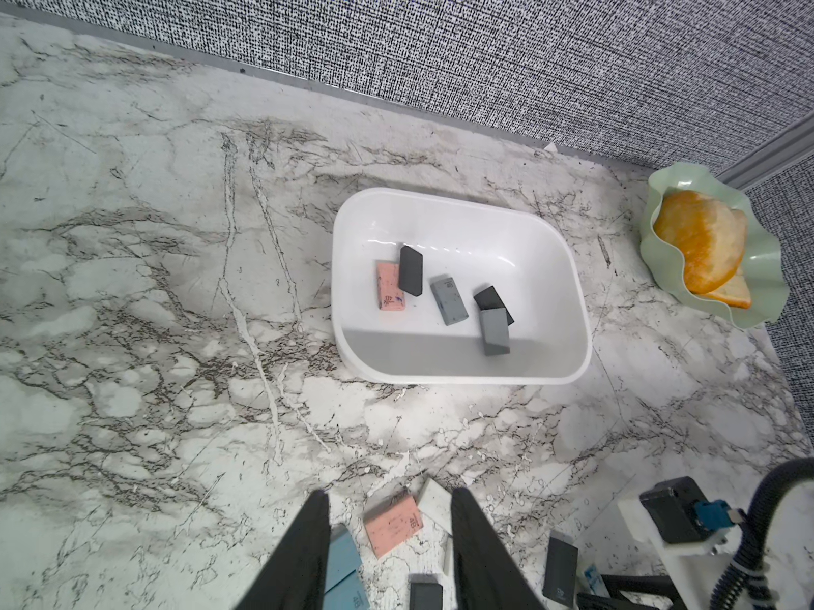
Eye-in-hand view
In the frame, is the dark eraser seen at (409,280) right or left of the jaws? right
Keeping the gripper fixed, which way in the image must the grey eraser seen at (443,286) be moved to line up with it: left or right? left
Would the gripper's fingertips need to travel more than 100 mm in a straight line to reach the pink eraser seen at (389,528)? Yes or no? yes
In image coordinates, must the pink eraser seen at (389,528) move up or down to reach the grey eraser seen at (443,286)? up
On the screen, which way vertically is the dark eraser seen at (409,280) from the pink eraser seen at (389,528)? Up or down? up
